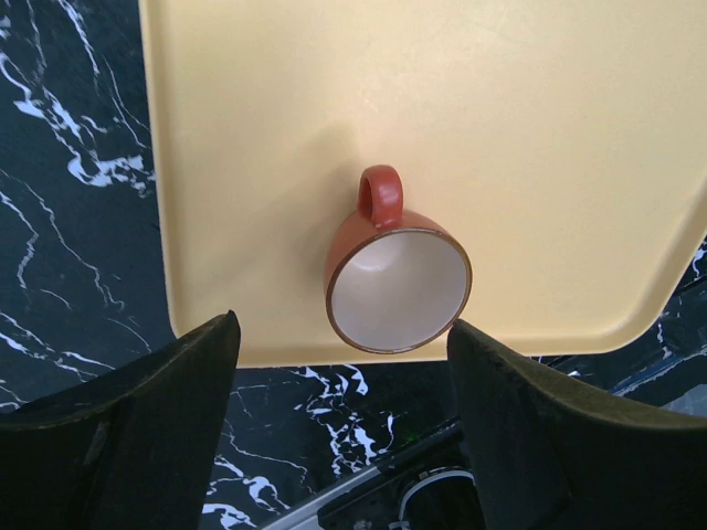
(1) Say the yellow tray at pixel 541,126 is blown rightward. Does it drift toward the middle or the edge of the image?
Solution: The edge
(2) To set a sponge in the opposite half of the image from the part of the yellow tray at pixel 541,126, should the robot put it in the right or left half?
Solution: Left
